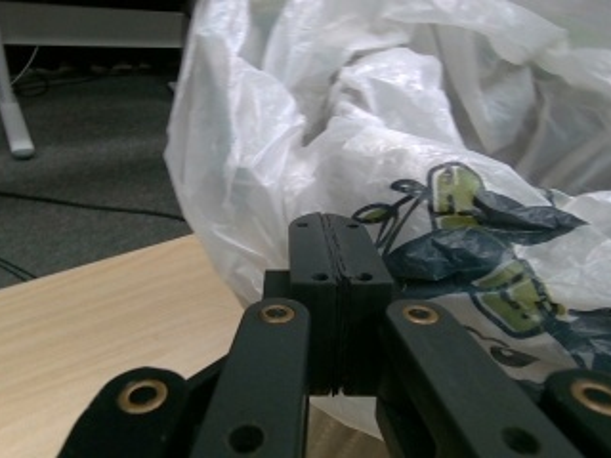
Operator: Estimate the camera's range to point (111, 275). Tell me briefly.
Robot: About 377 millimetres.
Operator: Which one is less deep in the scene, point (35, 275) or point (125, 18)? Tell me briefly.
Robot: Going with point (35, 275).
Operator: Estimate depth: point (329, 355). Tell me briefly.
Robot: Around 81 millimetres.
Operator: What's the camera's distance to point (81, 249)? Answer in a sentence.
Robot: Point (81, 249) sits about 1188 millimetres away.
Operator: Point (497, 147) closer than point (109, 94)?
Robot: yes
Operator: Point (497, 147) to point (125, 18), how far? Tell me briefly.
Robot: 1893 millimetres
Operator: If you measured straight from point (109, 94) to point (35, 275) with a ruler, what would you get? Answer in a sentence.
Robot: My estimate is 1134 millimetres.
